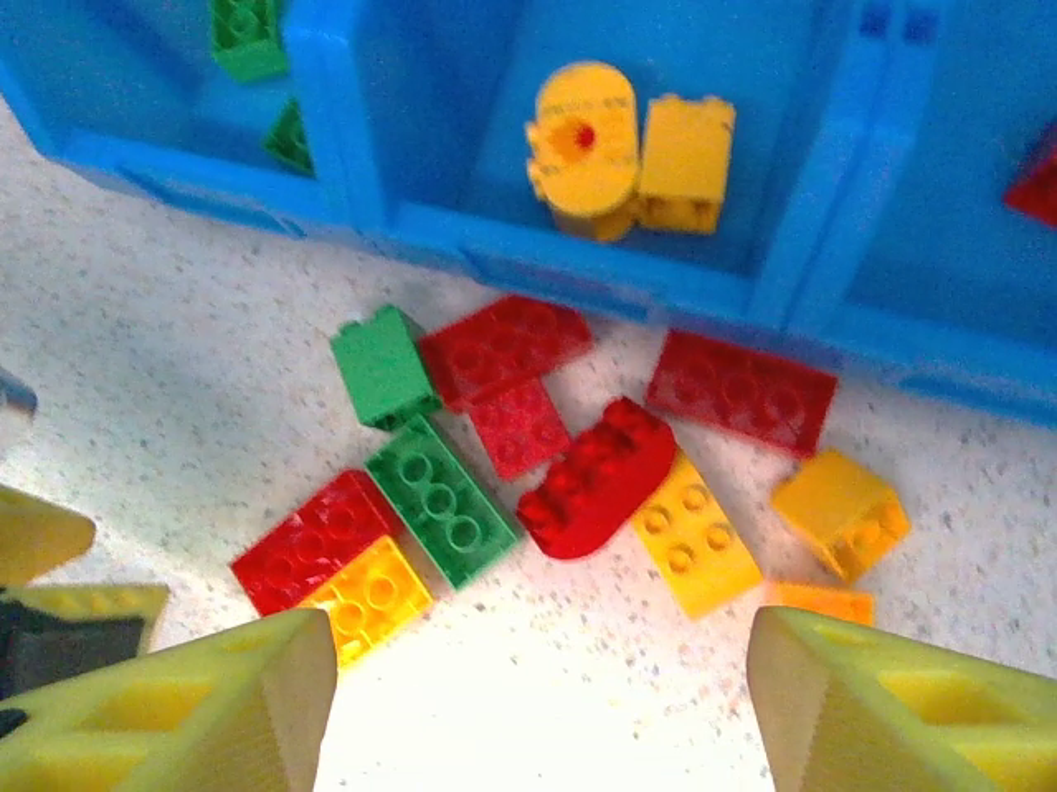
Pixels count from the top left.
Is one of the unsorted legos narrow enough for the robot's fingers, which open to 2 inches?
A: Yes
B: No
A
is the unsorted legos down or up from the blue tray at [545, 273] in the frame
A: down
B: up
A
